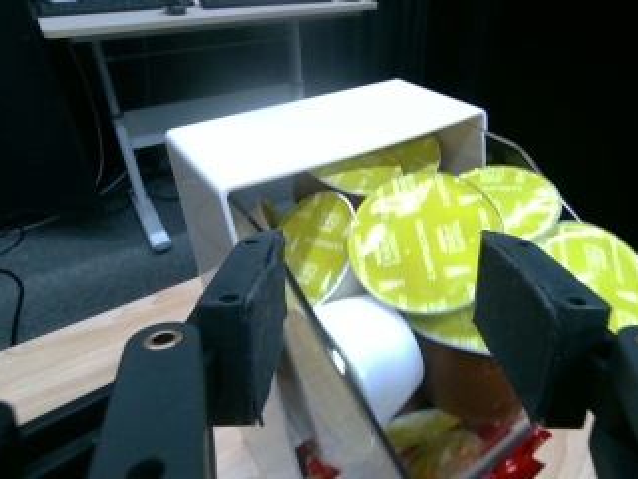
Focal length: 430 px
Looking at this photo, would you say the spot at pixel (365, 414) is nearer to the camera than the spot at pixel (60, 196)? Answer yes or no.
Yes.
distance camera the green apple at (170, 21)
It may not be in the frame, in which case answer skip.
skip
Where in the image can you see any lids? It may not be in the frame, in which case answer skip.
(425, 240)
